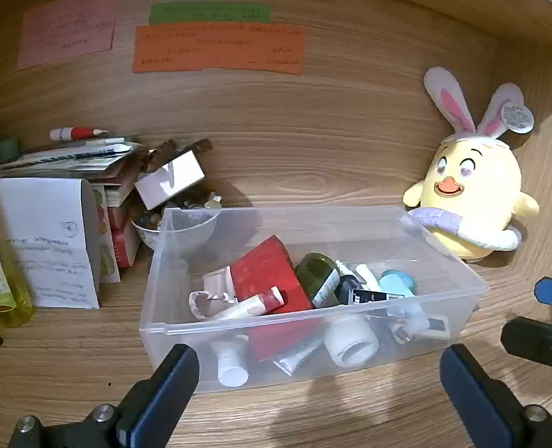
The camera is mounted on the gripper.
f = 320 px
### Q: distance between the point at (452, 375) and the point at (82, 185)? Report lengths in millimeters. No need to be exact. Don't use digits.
two hundred seventy-nine millimetres

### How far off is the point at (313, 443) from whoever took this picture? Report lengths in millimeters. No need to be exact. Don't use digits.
one hundred sixty-nine millimetres

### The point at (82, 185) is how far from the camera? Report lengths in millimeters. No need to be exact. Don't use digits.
two hundred twenty-eight millimetres

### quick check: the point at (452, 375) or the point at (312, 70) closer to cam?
the point at (452, 375)

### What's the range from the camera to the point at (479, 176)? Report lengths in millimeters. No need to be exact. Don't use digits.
three hundred thirty millimetres

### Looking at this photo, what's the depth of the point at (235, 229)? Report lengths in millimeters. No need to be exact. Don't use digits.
three hundred nineteen millimetres

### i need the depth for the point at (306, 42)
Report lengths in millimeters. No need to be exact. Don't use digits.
three hundred fifty-three millimetres

